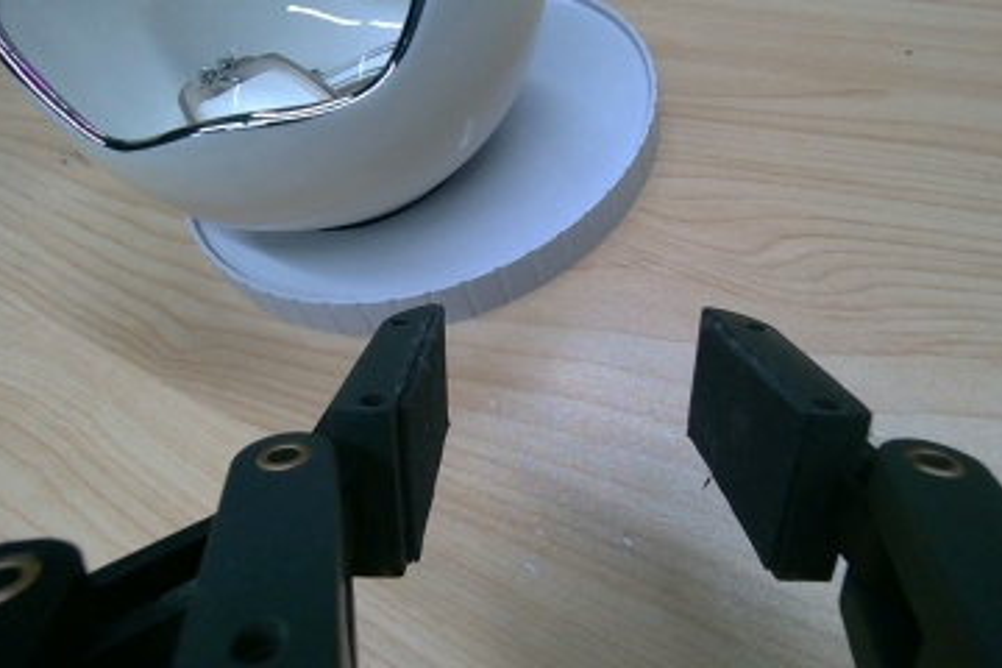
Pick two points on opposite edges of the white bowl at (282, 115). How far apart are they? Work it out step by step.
Physical size ≈ 10.5 cm
Edges: (51, 115), (502, 115)
Size in the image = 502 - 51 = 451 px
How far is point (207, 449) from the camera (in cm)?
16.9
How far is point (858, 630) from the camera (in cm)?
6.9
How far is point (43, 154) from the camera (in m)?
0.266
